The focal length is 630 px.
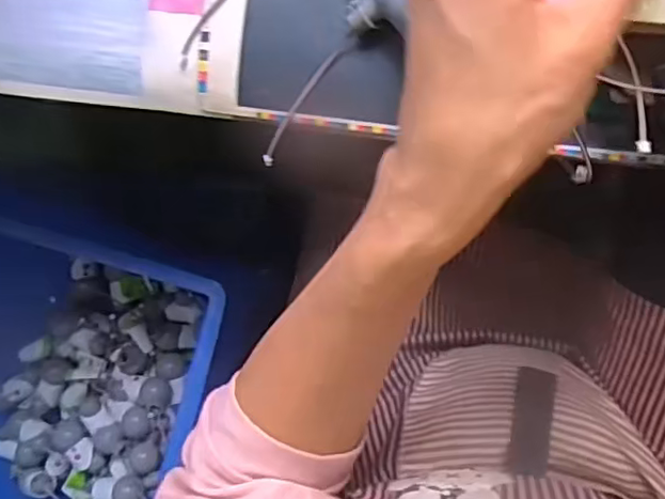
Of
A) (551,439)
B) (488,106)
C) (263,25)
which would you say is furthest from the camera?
(551,439)

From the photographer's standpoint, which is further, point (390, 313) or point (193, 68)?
point (193, 68)

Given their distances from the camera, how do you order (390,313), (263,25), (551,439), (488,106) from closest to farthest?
(488,106), (390,313), (263,25), (551,439)

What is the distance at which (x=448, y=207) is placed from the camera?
0.205m

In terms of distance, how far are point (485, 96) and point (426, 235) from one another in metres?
0.052

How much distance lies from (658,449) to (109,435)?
643 mm

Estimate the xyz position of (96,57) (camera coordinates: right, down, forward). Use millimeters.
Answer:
(-137, -115, 379)

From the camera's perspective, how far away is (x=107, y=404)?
84.7 cm

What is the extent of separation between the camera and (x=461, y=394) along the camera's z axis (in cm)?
42.7

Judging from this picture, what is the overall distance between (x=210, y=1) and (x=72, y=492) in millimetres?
720

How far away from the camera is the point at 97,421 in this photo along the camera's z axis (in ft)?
2.759

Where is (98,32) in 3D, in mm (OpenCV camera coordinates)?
(-136, -130, 377)

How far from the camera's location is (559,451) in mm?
385

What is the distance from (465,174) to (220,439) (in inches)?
7.56

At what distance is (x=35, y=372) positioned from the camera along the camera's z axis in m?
0.900

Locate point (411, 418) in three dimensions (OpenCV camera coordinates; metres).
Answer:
(0.055, 0.110, 0.423)

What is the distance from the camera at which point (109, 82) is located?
0.377 metres

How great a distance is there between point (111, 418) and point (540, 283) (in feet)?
1.879

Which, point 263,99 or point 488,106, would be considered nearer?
point 488,106

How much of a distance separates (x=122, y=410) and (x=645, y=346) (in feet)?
2.069

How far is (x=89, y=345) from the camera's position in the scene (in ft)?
2.786

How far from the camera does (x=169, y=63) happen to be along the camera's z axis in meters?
0.366
